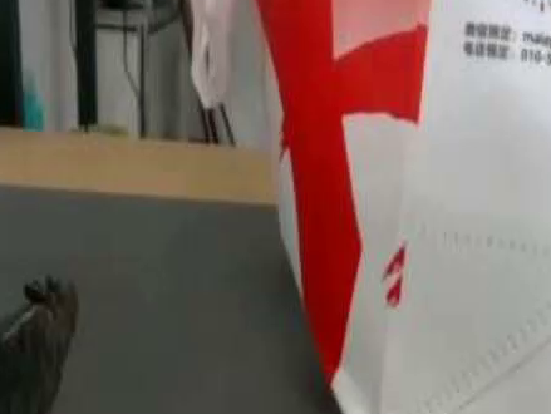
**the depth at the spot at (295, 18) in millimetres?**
About 296 mm from the camera.

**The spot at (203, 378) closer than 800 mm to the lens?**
Yes.

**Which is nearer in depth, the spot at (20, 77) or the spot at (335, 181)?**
Should be the spot at (335, 181).

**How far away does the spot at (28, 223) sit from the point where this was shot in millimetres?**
583 mm from the camera.

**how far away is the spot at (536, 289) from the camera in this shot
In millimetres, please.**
The camera is 279 mm from the spot at (536, 289).

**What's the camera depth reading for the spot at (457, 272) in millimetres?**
Depth: 280 mm.

